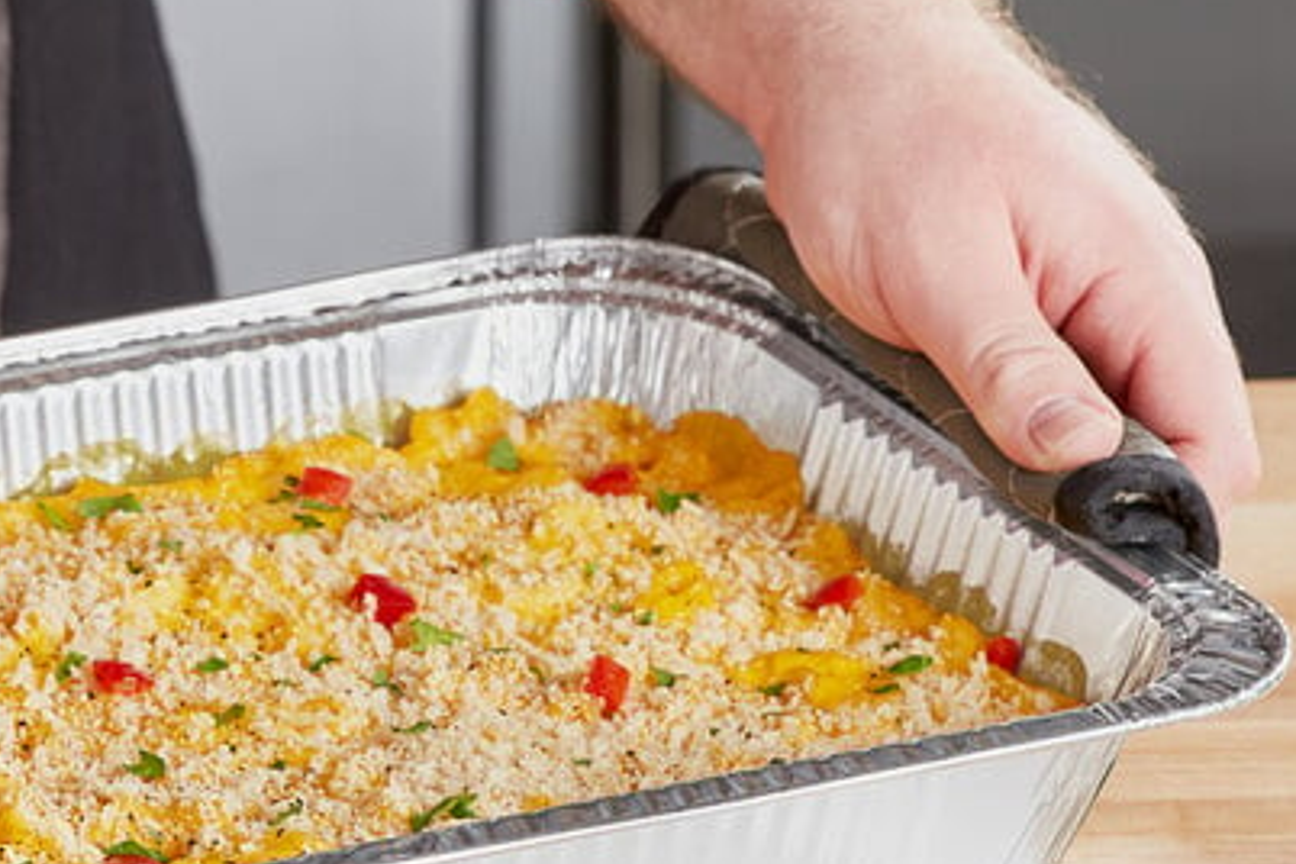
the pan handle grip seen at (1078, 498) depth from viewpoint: 0.986 metres
